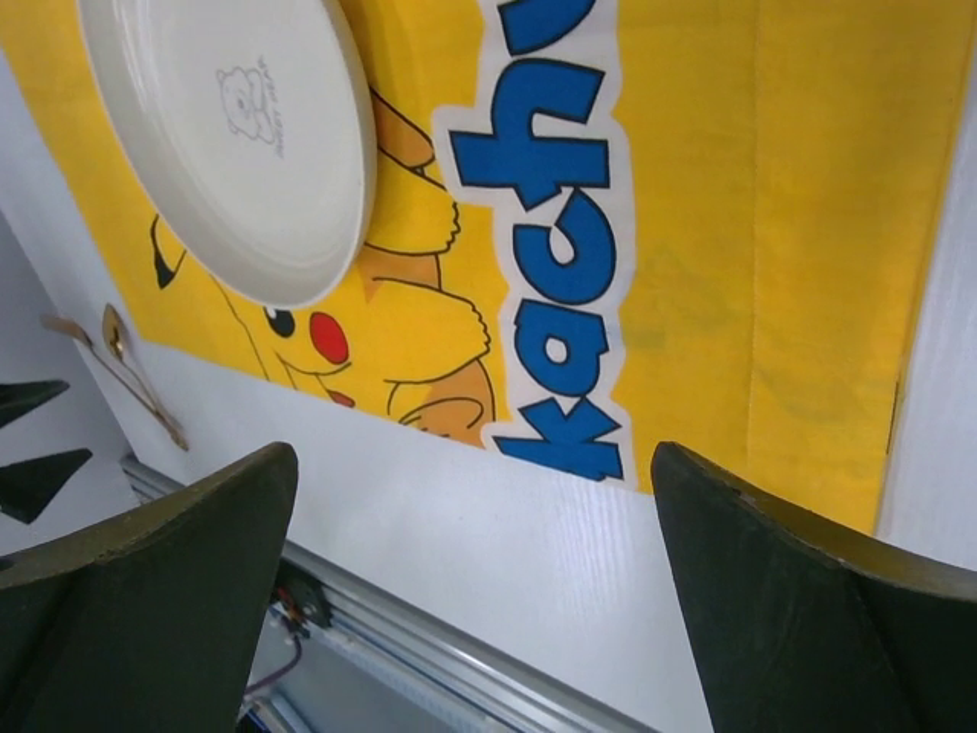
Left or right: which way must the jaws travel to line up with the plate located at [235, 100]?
left
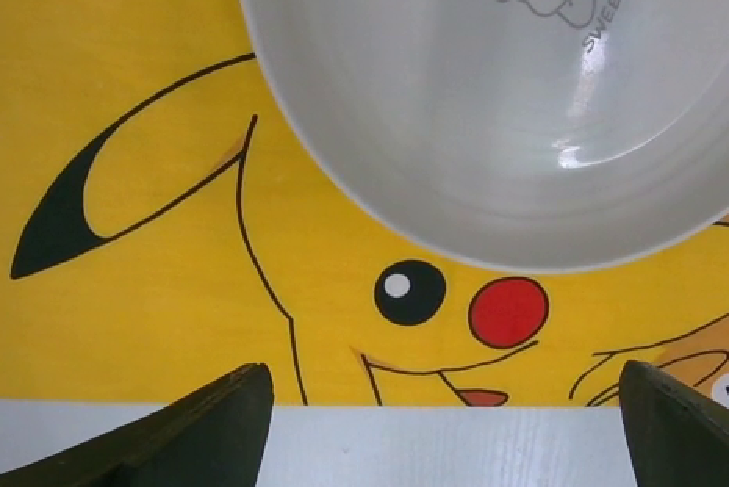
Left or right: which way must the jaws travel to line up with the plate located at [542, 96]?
right
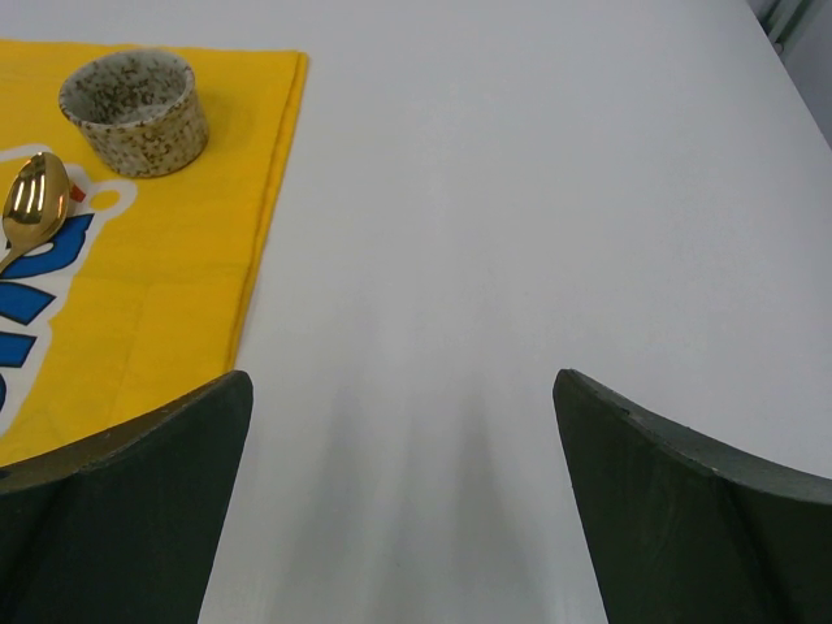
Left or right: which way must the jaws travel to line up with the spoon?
left
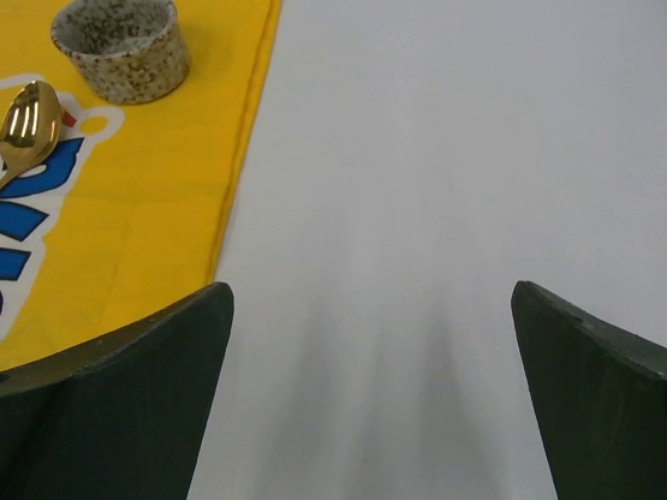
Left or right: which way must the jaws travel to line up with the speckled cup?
left
